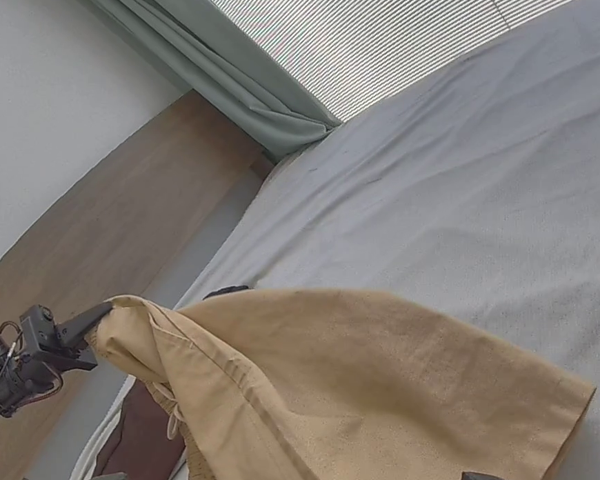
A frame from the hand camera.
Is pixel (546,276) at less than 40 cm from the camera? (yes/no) Yes.
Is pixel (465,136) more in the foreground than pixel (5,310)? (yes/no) Yes.
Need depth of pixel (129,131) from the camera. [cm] 123 cm.
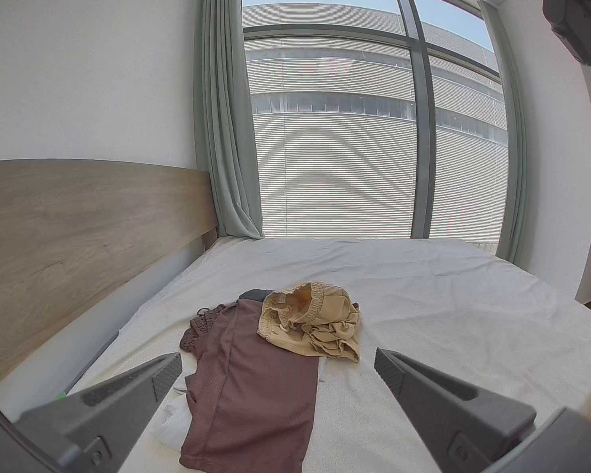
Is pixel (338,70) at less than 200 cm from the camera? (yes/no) Yes.
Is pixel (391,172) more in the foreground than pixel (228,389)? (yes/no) No.
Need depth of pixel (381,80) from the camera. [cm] 139 cm.
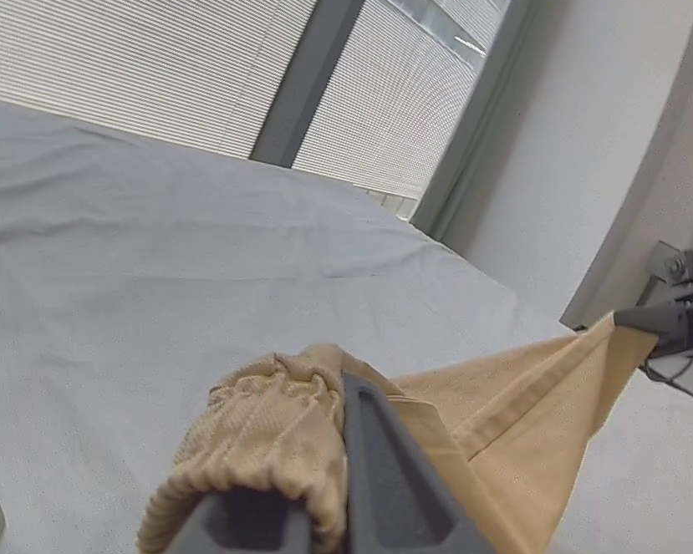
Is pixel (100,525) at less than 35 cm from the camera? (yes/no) Yes.
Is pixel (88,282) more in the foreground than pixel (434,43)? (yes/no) Yes.
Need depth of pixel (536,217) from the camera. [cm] 204 cm.
